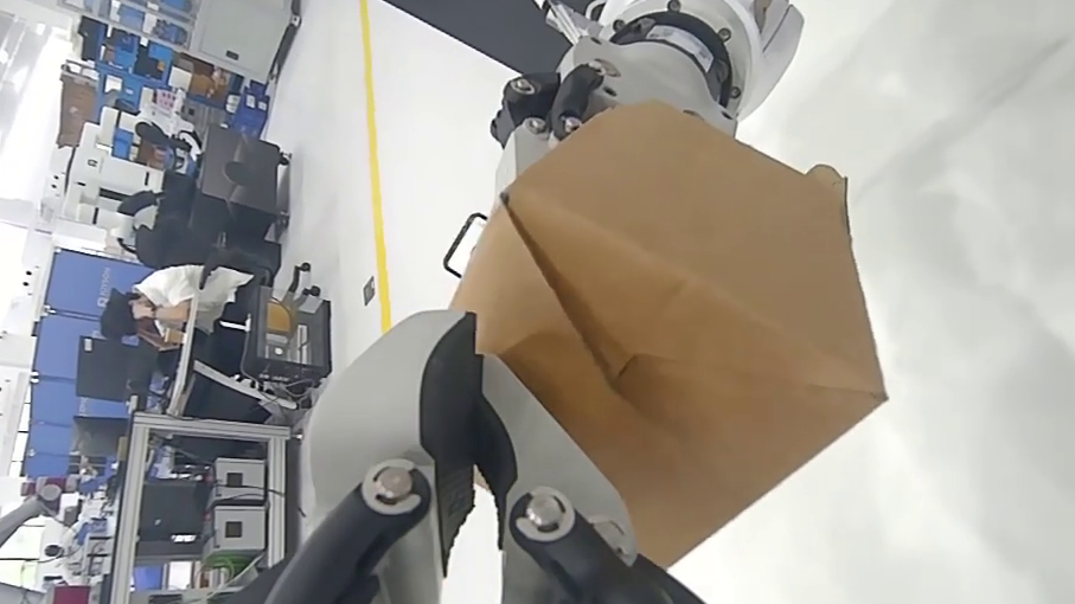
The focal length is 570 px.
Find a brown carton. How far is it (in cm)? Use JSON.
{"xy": [667, 286], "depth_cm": 10.7}
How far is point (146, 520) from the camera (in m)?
3.18
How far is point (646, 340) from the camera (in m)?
0.11
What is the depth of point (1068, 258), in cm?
29.7
